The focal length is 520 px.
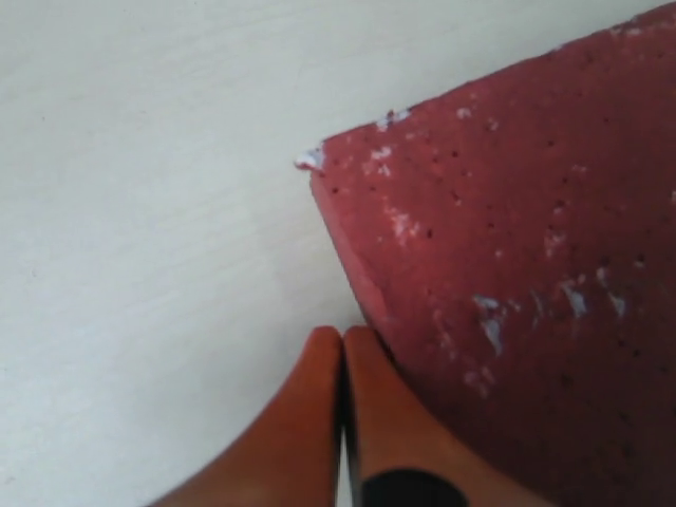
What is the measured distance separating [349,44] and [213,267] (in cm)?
7.6

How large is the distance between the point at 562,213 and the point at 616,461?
46 mm

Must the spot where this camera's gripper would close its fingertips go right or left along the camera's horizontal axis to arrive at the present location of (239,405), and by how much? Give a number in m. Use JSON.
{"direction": "left", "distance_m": 0.028}

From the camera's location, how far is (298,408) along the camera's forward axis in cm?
8.2

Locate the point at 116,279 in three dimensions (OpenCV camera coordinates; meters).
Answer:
(-0.061, 0.014, 0.145)

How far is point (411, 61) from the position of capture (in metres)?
0.154

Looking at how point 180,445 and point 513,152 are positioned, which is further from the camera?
point 180,445

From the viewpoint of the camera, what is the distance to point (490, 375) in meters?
0.097

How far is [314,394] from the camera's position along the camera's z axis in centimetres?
8.6

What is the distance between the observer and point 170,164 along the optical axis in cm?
14.8

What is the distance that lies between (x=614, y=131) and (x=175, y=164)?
0.361 feet

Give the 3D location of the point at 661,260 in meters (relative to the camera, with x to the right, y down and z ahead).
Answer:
(0.062, 0.006, 0.100)

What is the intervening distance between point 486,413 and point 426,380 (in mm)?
12

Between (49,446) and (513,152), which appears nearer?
(513,152)

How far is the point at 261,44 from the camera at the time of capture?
15.3cm

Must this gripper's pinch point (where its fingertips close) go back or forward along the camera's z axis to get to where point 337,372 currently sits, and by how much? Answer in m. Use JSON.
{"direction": "back", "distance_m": 0.025}

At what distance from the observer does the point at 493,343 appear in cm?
9.8

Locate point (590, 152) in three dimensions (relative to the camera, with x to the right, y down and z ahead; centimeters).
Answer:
(5.1, -1.5, 10.4)

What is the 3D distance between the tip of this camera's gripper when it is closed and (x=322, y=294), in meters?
0.031

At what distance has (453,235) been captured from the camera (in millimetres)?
102

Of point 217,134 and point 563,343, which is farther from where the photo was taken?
point 217,134

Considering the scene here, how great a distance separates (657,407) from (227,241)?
10.7cm

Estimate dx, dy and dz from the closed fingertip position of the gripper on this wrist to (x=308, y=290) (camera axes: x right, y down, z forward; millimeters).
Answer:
(-9, -15, 27)

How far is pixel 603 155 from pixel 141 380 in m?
0.126

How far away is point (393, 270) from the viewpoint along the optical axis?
4.01 inches
